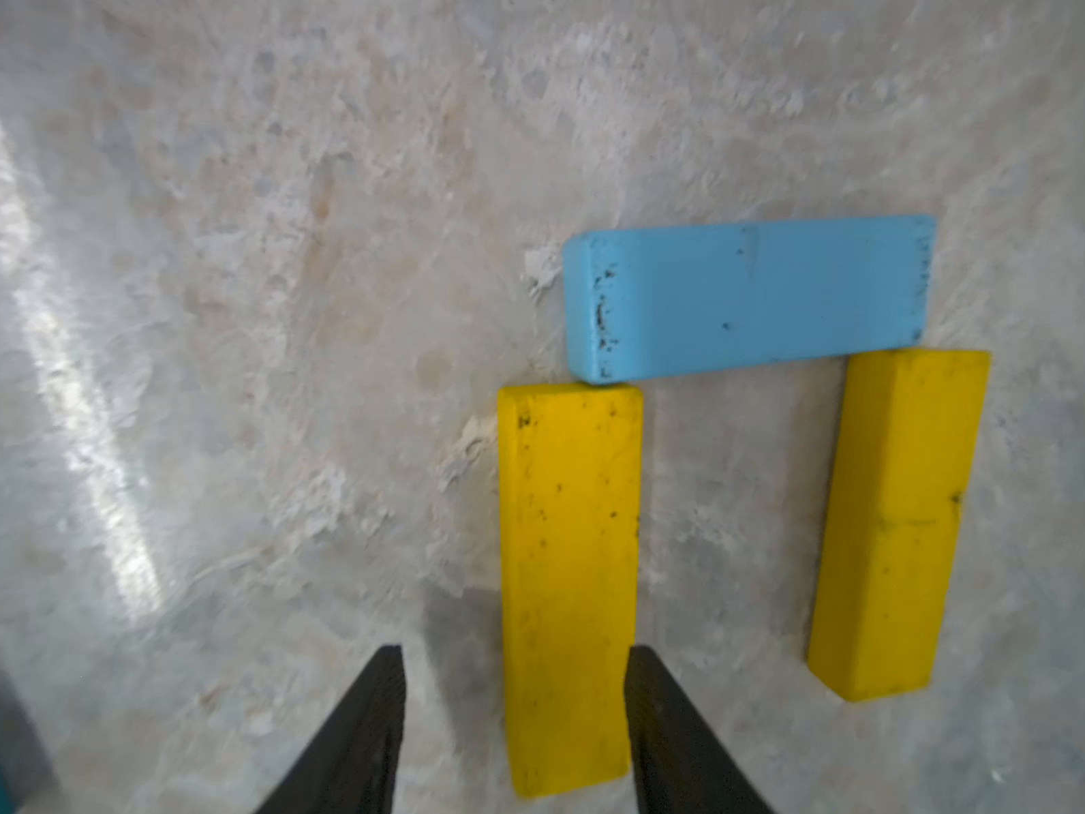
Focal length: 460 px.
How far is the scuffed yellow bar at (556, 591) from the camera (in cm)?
10.6
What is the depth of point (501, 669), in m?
0.117
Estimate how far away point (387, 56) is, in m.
0.089
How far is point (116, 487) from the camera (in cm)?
9.1
